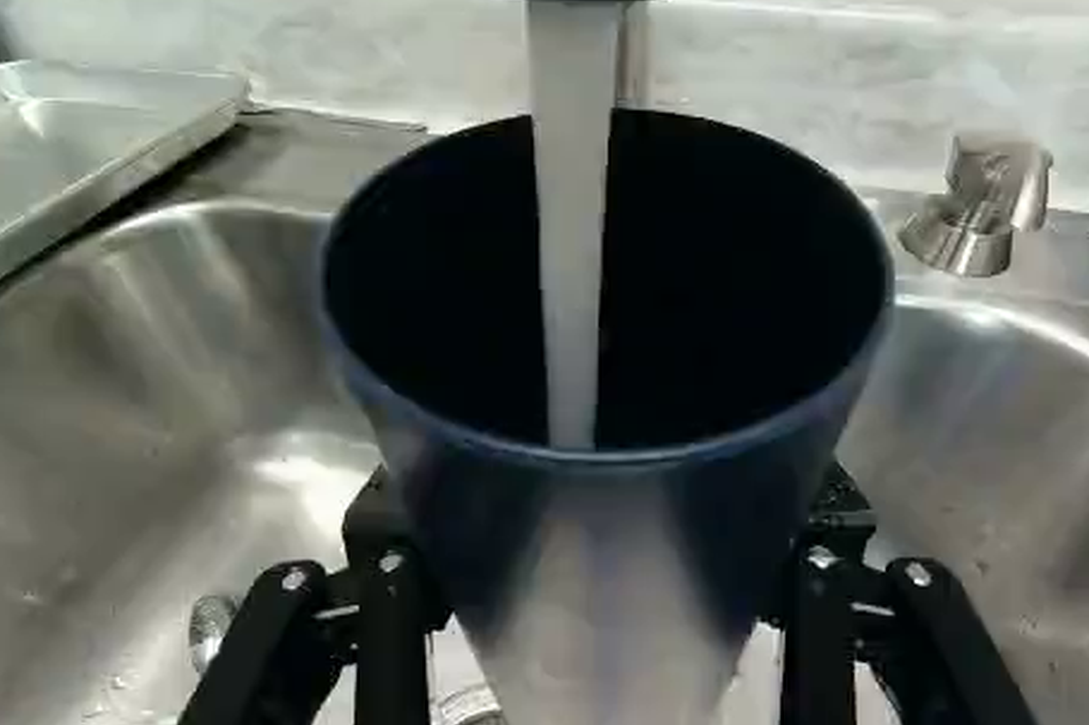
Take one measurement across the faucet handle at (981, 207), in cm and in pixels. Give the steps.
Physical size: about 6.4 cm
Endpoints: (942, 272), (1021, 141)
Size in pixels = sqrt((1021 - 942)^2 + (272 - 141)^2) = 153 px
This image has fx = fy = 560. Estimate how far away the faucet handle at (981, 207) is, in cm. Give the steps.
Depth = focal length * physical size / size in pixels = 560 * 6.4 / 153 = 23.4 cm
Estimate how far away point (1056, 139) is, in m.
0.31
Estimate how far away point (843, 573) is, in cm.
11.9
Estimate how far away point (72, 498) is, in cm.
28.4
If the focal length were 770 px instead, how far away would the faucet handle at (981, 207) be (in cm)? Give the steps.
Depth = focal length * physical size / size in pixels = 770 * 6.4 / 153 = 32.2 cm
